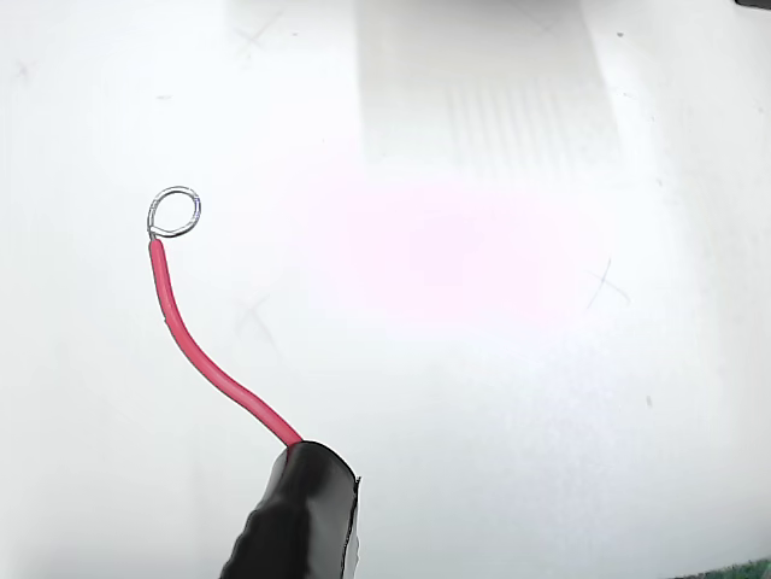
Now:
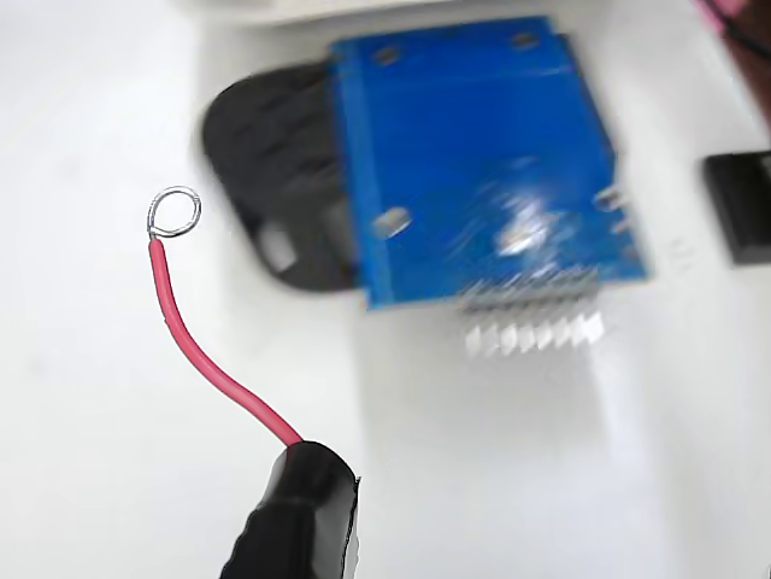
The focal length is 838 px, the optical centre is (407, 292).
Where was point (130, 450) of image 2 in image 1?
[143, 128]
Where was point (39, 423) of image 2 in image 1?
[49, 113]
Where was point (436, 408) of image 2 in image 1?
[463, 95]
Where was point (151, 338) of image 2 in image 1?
[179, 34]
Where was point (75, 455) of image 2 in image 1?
[83, 136]
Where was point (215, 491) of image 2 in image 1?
[228, 160]
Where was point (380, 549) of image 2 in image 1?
[400, 216]
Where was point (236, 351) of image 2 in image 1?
[265, 42]
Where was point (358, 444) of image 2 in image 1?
[383, 120]
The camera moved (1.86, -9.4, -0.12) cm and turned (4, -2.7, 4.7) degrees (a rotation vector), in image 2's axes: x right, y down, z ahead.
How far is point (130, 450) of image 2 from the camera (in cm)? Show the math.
Same point in image 1: (143, 128)
Lens distortion: too large to triangulate
Depth by eye ≈ 29.9 cm
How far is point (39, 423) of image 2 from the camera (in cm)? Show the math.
Same point in image 1: (49, 113)
Lens distortion: too large to triangulate
Depth by eye ≈ 30.7 cm
